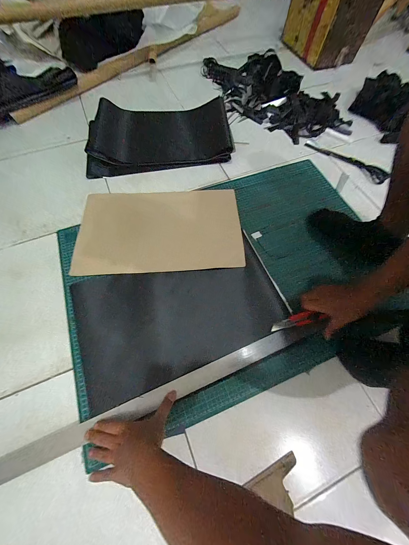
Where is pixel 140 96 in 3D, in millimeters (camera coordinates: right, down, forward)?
(-344, -945, 1051)

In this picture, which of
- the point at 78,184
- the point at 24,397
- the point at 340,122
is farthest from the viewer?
the point at 340,122

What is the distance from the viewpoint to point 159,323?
1.565 feet

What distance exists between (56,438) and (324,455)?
542 mm

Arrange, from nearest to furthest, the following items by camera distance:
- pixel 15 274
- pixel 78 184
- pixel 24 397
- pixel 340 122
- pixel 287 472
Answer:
1. pixel 287 472
2. pixel 24 397
3. pixel 15 274
4. pixel 78 184
5. pixel 340 122

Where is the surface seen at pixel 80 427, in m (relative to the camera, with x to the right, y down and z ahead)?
(-0.253, 0.316, 0.398)

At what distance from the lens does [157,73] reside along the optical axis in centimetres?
92.5

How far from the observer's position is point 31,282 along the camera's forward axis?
526mm

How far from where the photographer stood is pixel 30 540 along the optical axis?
34.6cm

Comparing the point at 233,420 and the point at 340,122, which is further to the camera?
the point at 340,122

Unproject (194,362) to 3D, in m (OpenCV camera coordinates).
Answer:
(-0.022, 0.205, 0.448)

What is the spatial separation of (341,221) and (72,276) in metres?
0.796

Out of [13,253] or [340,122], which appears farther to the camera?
[340,122]

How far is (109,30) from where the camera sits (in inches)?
32.05

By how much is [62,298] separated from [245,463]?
1.852 feet

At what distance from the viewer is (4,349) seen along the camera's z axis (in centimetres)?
45.6

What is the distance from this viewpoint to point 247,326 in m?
0.478

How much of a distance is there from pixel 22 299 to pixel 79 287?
0.149 m

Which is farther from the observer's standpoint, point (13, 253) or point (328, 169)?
point (328, 169)

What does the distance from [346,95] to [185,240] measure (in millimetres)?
1026

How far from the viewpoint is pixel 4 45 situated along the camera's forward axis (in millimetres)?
887

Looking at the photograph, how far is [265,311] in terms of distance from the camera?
486 mm

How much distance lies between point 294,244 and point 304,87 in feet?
2.812
